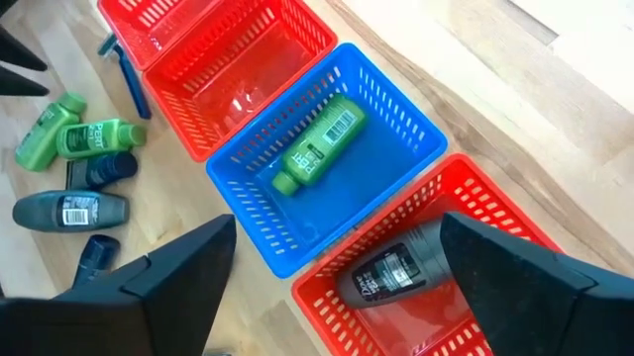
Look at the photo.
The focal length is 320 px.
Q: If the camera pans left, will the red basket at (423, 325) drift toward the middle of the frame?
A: No.
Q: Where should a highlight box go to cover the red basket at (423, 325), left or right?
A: Right.
